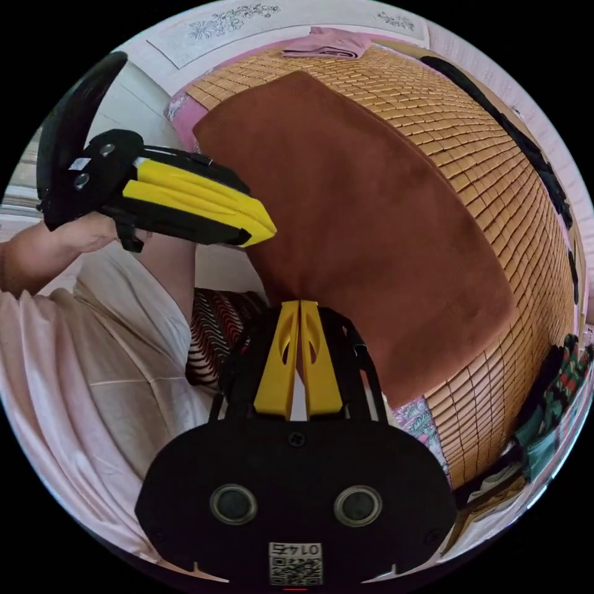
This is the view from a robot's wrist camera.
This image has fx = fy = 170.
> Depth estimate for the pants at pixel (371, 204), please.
157 mm
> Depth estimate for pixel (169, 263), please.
179 mm
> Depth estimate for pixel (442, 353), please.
147 mm
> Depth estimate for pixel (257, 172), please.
179 mm
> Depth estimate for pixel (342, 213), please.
164 mm
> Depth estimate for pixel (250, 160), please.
180 mm
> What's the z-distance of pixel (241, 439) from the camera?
43 mm
